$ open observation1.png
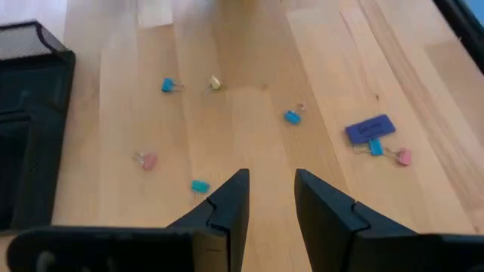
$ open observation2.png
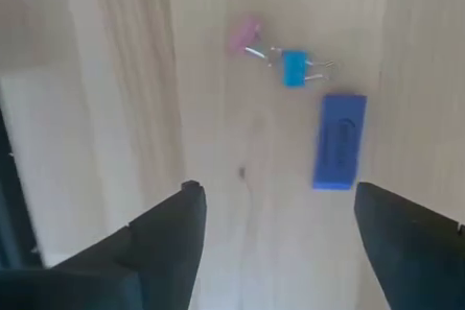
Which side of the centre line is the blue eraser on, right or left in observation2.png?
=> Right
